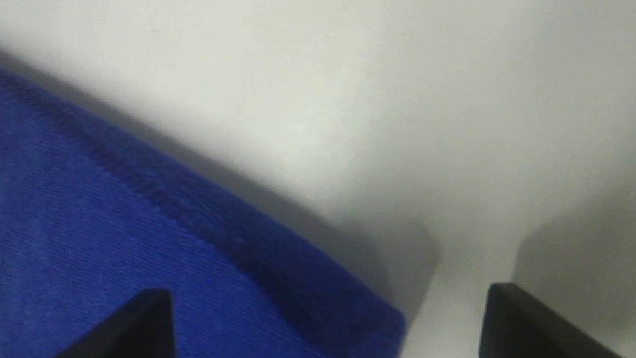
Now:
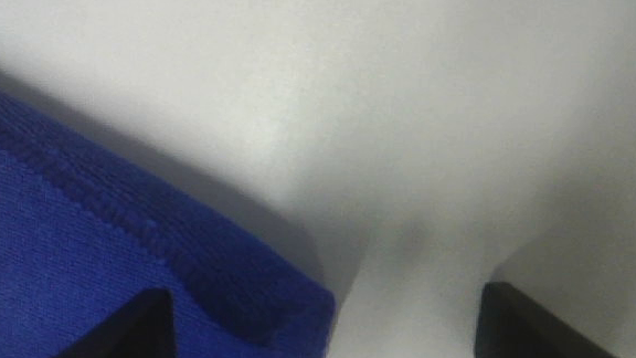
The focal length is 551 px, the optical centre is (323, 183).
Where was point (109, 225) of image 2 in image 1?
[199, 241]
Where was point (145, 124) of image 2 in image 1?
[231, 152]
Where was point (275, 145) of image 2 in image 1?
[349, 170]
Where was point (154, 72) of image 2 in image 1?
[242, 106]
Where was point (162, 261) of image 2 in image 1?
[246, 274]
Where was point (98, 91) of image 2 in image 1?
[192, 122]
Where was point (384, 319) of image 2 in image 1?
[450, 338]
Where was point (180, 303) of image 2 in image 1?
[260, 313]
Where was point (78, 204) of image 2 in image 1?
[173, 222]
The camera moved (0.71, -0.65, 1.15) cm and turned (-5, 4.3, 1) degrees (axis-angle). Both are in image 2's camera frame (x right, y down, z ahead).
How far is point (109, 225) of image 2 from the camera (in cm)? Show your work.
Match in image 1: (199, 241)
Lens distortion: small
Corrected for the turn = (199, 241) rotated by (5, -4.3, -1) degrees = (156, 196)
Disparity in x = 156 - 109 = 47 px
Pixels from centre = 156 - 323 = -167 px
Depth = (focal length * move right - pixels from centre * move ahead) / disparity = (551 * 0.71 - (-167) * 1.15) / 47 = (391.21 - (-192.05)) / 47 = 583.26 / 47 = 12.4 cm
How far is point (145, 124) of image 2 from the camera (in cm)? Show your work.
Match in image 1: (231, 152)
Lens distortion: small
Corrected for the turn = (231, 152) rotated by (5, -4.3, -1) degrees = (186, 105)
Disparity in x = 186 - 145 = 41 px
Pixels from centre = 186 - 323 = -137 px
Depth = (focal length * move right - pixels from centre * move ahead) / disparity = (551 * 0.71 - (-137) * 1.15) / 41 = (391.21 - (-157.55)) / 41 = 548.76 / 41 = 13.4 cm
